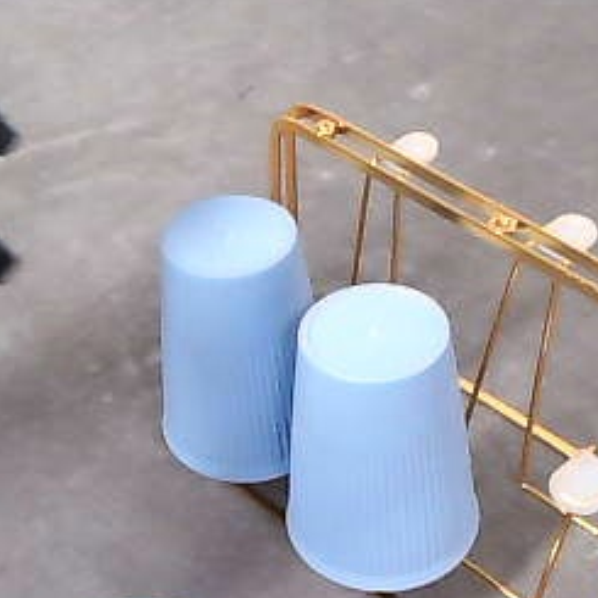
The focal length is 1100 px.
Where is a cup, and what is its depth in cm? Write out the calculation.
Location: (384, 504)
Endpoints: (348, 289), (393, 588)
Apparent span = √((393 − 348)² + (588 − 289)²) = 302 px
Real span ≈ 12.3 cm
Distance = focal length × real span ÷ apparent span = 1100 × 12.3 ÷ 302 = 44.8 cm
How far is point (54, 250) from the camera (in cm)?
66.9
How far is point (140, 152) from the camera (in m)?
0.728
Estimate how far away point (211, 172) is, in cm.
71.0
